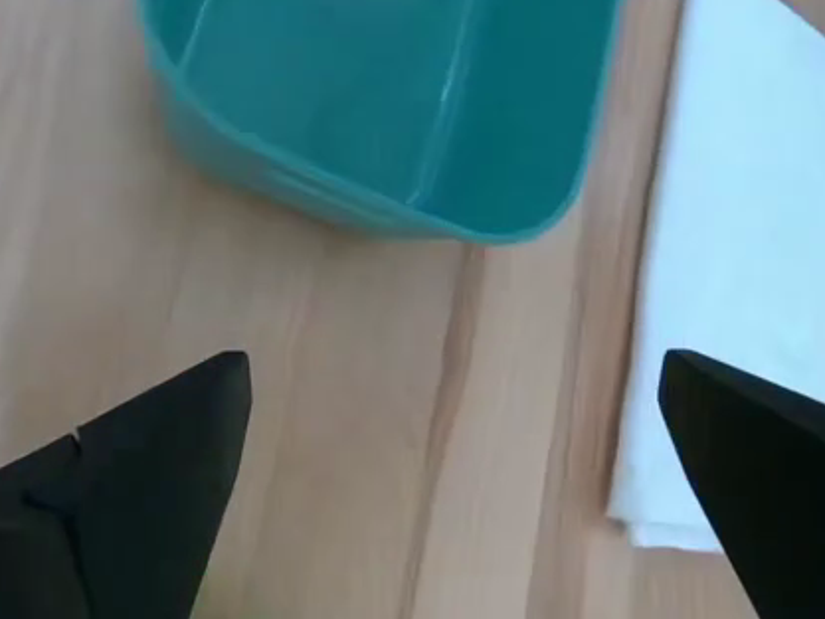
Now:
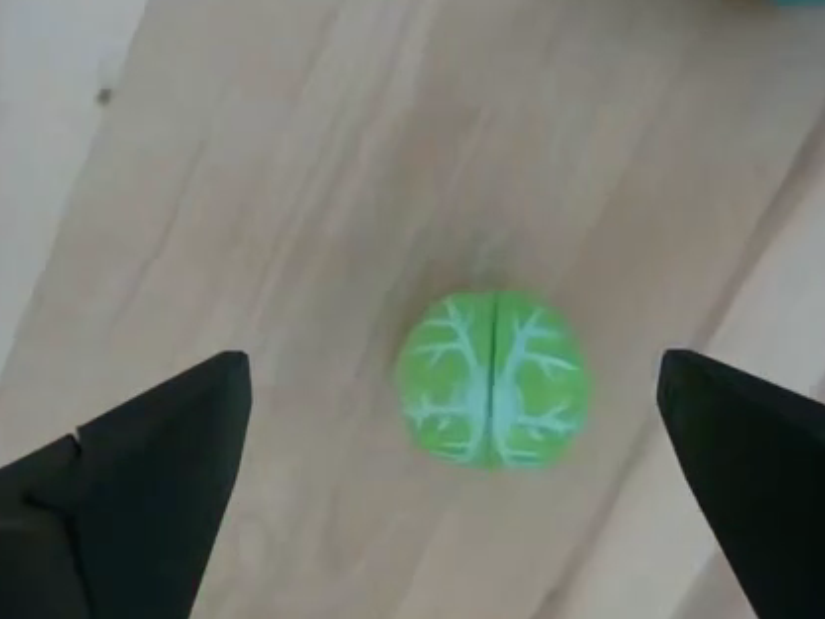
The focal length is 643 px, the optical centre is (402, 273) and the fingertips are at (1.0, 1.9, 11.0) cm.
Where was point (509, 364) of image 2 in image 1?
out of view
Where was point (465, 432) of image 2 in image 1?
out of view
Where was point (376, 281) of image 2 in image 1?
out of view
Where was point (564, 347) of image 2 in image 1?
out of view
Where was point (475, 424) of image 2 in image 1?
out of view
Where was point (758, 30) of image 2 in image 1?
[371, 263]
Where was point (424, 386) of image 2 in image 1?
out of view
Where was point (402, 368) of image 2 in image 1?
out of view
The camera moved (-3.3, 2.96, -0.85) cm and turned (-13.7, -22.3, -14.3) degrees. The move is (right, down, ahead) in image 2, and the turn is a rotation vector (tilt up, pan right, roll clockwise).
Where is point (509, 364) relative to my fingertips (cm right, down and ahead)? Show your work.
In image 1: out of view, so can't triangulate
Depth by eye ≈ 15.6 cm
Right of the camera = (x − centre x) × depth ÷ focal length = (509 − 402) × 15.6 ÷ 643 = 2.6 cm
Down from the camera = (y − centre y) × depth ÷ focal length = (364 − 273) × 15.6 ÷ 643 = 2.2 cm
From the fingertips = (right, down, depth) − fingertips = (2.6, 2.2, 15.6) − (1.0, 1.9, 11.0) = (1.6, 0.3, 4.6) cm
Would the fingertips close on that exact spot? no
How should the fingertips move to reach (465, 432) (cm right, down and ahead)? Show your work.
In image 1: out of view, so can't triangulate
Depth by eye ≈ 15.7 cm
Right of the camera = (x − centre x) × depth ÷ focal length = (465 − 402) × 15.7 ÷ 643 = 1.5 cm
Down from the camera = (y − centre y) × depth ÷ focal length = (432 − 273) × 15.7 ÷ 643 = 3.9 cm
From the fingertips = (right, down, depth) − fingertips = (1.5, 3.9, 15.7) − (1.0, 1.9, 11.0) = (0.5, 2.0, 4.7) cm
Would the fingertips close on that exact spot? no
